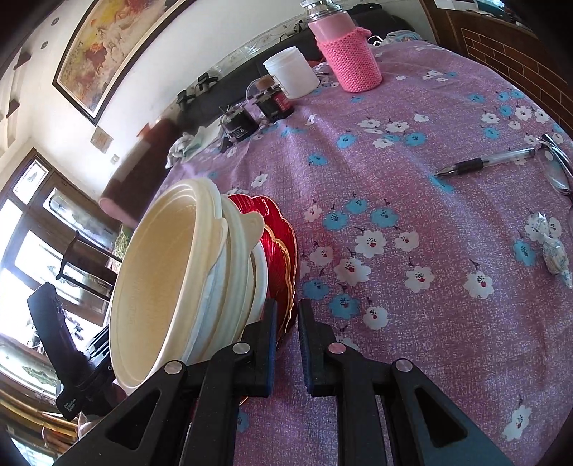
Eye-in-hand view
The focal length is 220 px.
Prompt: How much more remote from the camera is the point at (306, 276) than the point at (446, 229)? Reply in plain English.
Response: The depth of the point at (306, 276) minus the depth of the point at (446, 229) comes out to 49 mm.

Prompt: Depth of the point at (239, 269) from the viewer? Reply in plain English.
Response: Looking through the camera, the point at (239, 269) is about 98 mm away.

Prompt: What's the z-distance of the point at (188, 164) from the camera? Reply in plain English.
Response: Along the camera's viewing axis, the point at (188, 164) is 561 mm out.

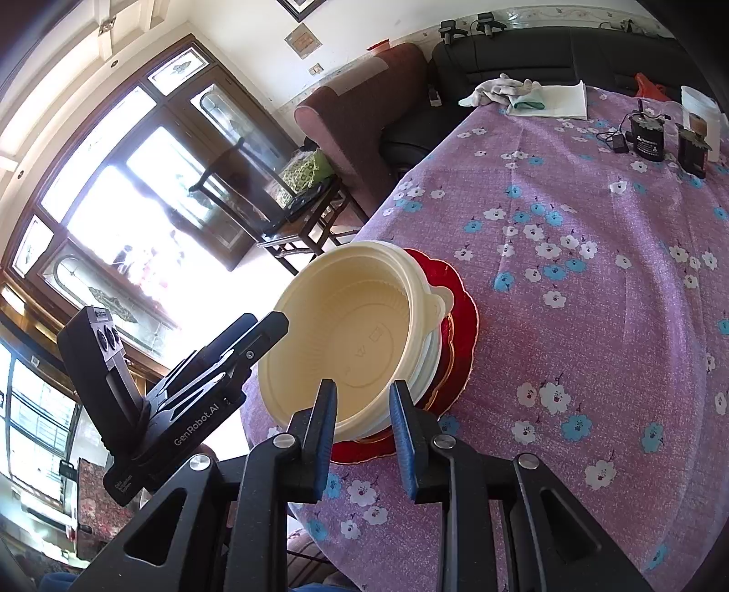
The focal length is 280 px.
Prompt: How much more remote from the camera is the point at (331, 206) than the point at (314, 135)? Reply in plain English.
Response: The depth of the point at (331, 206) minus the depth of the point at (314, 135) comes out to 214 mm.

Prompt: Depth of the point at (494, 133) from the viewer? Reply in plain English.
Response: Looking through the camera, the point at (494, 133) is about 383 mm away.

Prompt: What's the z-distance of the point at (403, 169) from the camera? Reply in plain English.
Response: Along the camera's viewing axis, the point at (403, 169) is 1302 mm out.

